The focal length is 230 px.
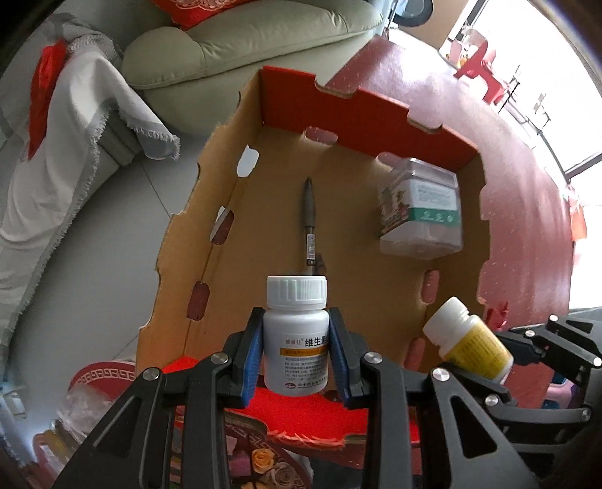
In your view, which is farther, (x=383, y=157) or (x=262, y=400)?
(x=383, y=157)

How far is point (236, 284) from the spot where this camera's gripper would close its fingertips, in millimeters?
89

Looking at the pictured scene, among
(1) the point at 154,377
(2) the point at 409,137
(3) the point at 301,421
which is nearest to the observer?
(1) the point at 154,377

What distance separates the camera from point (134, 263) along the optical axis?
0.707m

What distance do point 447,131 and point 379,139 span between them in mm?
77

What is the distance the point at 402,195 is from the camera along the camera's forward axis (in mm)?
179

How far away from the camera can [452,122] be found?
273 mm

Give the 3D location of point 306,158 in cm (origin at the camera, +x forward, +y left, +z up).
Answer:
(22.9, -1.0, 10.3)

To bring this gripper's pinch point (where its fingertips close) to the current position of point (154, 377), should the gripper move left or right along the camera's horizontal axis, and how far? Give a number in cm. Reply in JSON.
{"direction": "left", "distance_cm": 5.0}

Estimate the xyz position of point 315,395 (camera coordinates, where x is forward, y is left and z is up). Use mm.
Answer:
(206, -20, -141)

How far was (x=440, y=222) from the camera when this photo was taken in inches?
6.49

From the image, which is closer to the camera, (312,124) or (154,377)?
(154,377)

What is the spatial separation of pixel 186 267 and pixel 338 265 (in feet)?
0.435

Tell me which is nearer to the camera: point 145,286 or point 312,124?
point 312,124

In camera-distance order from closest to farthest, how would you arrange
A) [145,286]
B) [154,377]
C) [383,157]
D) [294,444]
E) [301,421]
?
[154,377] < [294,444] < [301,421] < [383,157] < [145,286]

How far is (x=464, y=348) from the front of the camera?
0.101 meters

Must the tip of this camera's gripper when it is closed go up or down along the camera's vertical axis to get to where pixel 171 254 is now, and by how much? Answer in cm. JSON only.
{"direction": "up", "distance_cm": 3.6}

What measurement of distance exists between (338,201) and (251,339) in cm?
17.0

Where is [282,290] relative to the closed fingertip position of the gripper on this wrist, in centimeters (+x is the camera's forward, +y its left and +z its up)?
(-2.9, 0.6, 2.0)

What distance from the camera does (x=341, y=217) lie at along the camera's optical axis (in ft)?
0.720

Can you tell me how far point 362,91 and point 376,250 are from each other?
15.3 cm

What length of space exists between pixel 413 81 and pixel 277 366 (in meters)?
0.465

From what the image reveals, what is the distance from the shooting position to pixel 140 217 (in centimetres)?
73.2

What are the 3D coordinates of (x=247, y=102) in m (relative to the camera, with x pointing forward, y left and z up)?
(0.174, 0.045, 0.140)

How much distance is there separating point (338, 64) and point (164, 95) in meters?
0.630

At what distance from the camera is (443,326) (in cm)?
12.0

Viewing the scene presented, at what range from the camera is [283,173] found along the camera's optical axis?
0.223m
